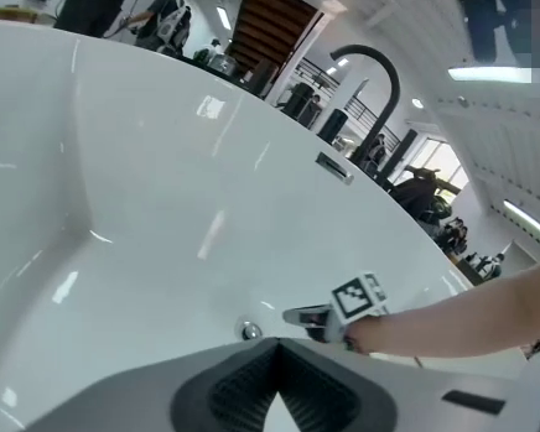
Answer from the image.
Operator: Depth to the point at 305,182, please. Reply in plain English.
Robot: 17.3 inches, roughly.
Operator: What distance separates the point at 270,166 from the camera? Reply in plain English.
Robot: 16.6 inches or so.
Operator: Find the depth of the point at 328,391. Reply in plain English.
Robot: 2.1 inches or so.
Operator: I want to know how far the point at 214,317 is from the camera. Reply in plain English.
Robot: It's about 17.4 inches away.
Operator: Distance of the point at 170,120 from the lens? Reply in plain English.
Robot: Somewhere near 14.5 inches.
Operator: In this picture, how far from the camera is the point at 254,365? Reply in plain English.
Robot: Approximately 2.8 inches.
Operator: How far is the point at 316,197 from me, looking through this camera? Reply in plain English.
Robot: Around 17.8 inches.
